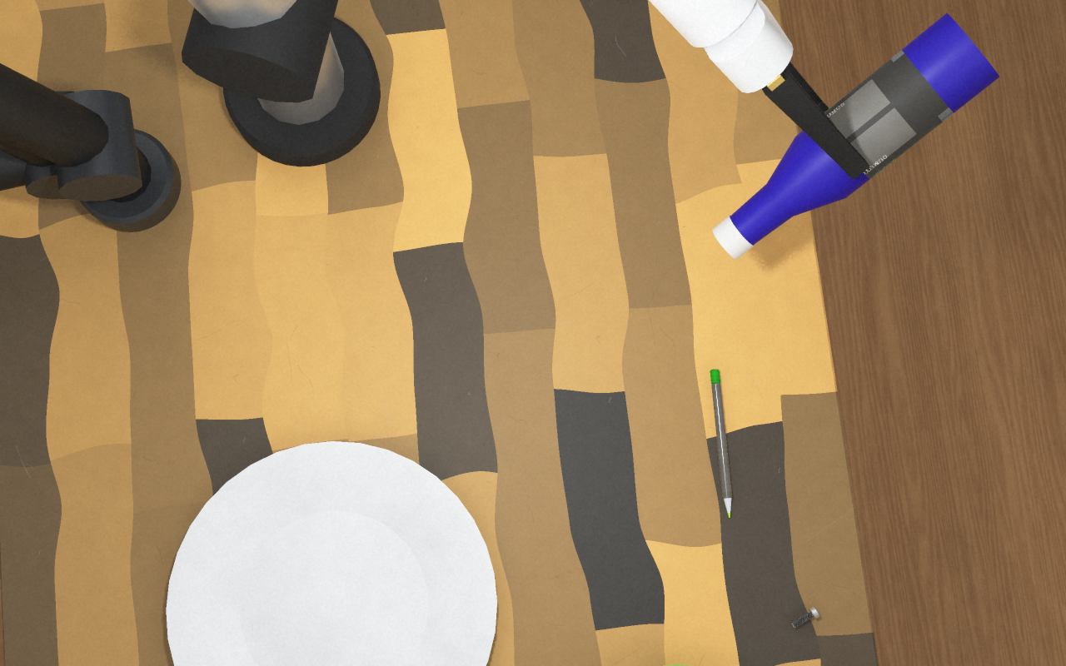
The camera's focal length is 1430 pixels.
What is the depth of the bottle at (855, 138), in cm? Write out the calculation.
Actual span ≈ 23.0 cm
Opposite edges: (722, 245), (974, 44)
Apparent span = √((974 − 722)² + (245 − 44)²) = 322 px
Depth = focal length × actual span / apparent span = 1430 × 23.0 / 322 = 102.1 cm
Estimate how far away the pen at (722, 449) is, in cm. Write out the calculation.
Actual span ≈ 12.2 cm
Opposite edges: (714, 369), (729, 517)
Apparent span = √((729 − 714)² + (517 − 369)²) = 149 px
Depth = focal length × actual span / apparent span = 1430 × 12.2 / 149 = 117.1 cm
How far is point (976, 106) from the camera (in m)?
2.024
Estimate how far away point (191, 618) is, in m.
1.136
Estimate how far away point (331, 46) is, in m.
1.123
